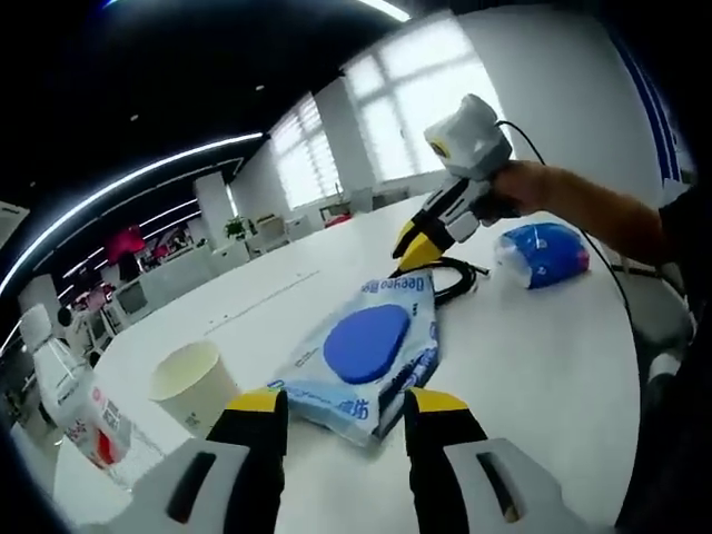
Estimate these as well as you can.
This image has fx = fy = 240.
Q: How far is pixel (324, 114) from me, looking through this camera? Use centimeters. Roughly is fine.
A: Approx. 286 centimetres
Q: depth from camera for the blue bag at (543, 253)
Use centimeters. Roughly is fine.
A: Approx. 23 centimetres
Q: Nearer to camera: the pale blue wipes pack at (367, 350), or the paper cup at (195, 385)?
A: The paper cup
Q: Give the depth of pixel (287, 335) relative to the camera. Use centimeters. Roughly is fine.
A: Approx. 31 centimetres
Q: From where the camera sits, does pixel (175, 209) lie nearer than pixel (435, 332)?
A: No
Q: How far off is the pale blue wipes pack at (367, 350) from the blue bag at (543, 253)? Use centimeters. Roughly is fine.
A: Approx. 25 centimetres
Q: Report the depth value at pixel (369, 125). Use centimeters. Roughly is fine.
A: Approx. 247 centimetres
